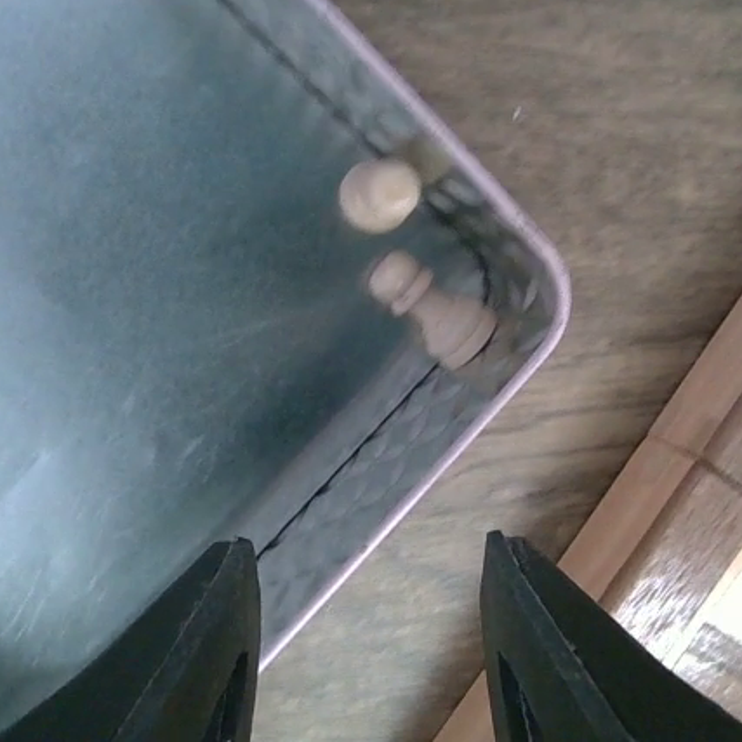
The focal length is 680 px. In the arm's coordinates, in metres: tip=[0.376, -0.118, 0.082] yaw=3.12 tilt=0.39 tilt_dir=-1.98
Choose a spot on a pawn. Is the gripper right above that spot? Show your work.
Pawn: at (379, 193)
Going straight down, the gripper lands at: (345, 504)
Error right in the image ≈ 0.010 m
Error up in the image ≈ 0.059 m
Image right, in the arm's axes = (cos(yaw), sin(yaw)) = (cos(3.12), sin(3.12)) = (-1.000, 0.022)
Image up, in the arm's axes = (-sin(yaw), cos(yaw)) = (-0.022, -1.000)
Move = error right * image right + error up * image up = 0.010 * (-1.000, 0.022) + 0.059 * (-0.022, -1.000) = (-0.011, -0.059) m
New position = tip + move = (0.376, -0.118) + (-0.011, -0.059) = (0.365, -0.177) m
Distance to move = sqrt((-0.011)^2 + (-0.059)^2) = 0.060 m
Lined up (within 0.02 m)? 0.060 >= 0.02, so no
